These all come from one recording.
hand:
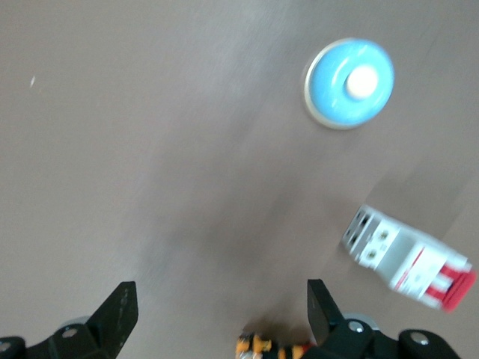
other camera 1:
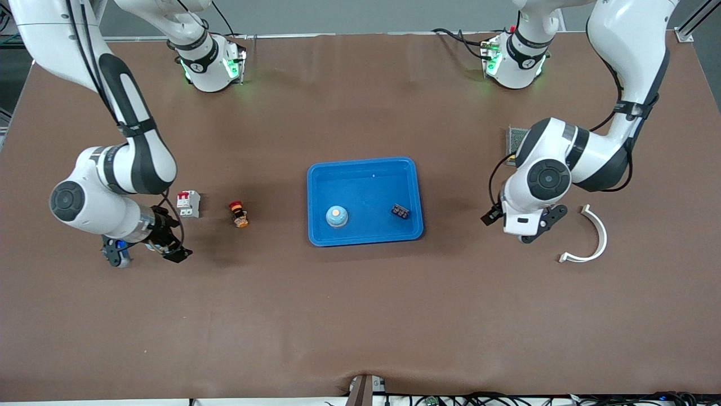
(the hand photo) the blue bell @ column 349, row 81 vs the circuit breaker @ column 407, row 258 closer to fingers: circuit breaker
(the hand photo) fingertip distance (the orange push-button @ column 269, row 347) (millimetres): 145
